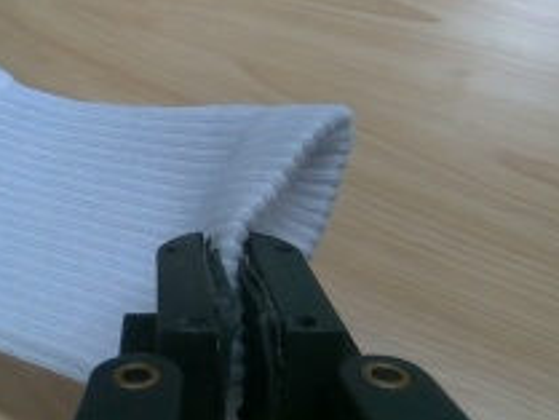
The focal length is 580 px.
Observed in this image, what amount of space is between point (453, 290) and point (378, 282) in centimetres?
2.1

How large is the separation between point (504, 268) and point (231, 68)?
0.11 metres

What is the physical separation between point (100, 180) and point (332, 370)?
0.252 ft

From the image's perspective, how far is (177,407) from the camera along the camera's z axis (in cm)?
6.0

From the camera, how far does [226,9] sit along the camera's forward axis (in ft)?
0.77

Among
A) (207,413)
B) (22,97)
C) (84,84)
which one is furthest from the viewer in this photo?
(84,84)

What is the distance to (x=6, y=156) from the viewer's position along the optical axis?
14.4cm

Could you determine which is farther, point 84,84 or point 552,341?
point 84,84

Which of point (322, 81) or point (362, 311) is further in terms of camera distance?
point (322, 81)

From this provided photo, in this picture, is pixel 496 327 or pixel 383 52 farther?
pixel 383 52

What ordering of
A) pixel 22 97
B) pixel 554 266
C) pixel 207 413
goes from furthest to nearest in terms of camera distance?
pixel 554 266 > pixel 22 97 > pixel 207 413

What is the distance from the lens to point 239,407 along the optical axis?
0.280 ft

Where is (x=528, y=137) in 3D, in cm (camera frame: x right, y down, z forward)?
(7.9, -2.3, 20.8)

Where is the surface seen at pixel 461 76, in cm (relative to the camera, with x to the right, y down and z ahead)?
(6.2, -4.6, 22.1)

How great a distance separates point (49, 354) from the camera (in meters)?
0.10

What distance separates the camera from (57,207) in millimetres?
124

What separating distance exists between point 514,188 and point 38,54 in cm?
17.3

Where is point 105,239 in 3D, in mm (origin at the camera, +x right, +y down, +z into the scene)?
(-35, 6, 113)

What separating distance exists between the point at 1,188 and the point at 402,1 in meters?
0.17

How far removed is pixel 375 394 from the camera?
0.218 feet

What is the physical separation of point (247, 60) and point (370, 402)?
0.569 feet

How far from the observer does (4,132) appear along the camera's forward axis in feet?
0.50

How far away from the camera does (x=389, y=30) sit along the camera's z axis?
0.23 metres
